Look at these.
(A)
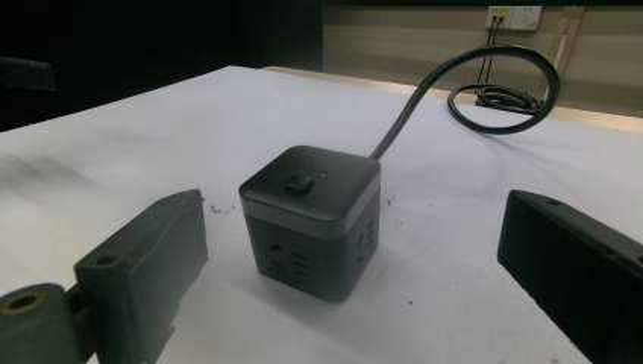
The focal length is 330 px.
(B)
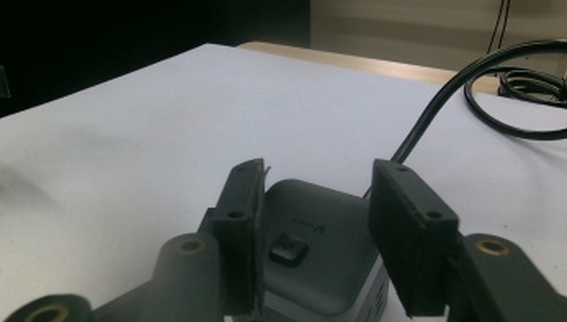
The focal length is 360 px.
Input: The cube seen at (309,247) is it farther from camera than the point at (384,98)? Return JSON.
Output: {"value": false}
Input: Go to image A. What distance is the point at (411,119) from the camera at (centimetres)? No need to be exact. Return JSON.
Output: {"value_cm": 36}
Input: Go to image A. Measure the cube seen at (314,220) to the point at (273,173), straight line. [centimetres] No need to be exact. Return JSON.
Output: {"value_cm": 4}
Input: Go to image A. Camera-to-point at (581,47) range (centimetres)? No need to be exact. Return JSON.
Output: {"value_cm": 112}
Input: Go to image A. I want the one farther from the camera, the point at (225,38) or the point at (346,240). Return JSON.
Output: {"value": "point at (225,38)"}
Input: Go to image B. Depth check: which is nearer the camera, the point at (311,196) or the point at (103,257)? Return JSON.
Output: {"value": "point at (311,196)"}
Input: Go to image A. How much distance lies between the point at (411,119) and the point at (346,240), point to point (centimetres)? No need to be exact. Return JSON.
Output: {"value_cm": 25}
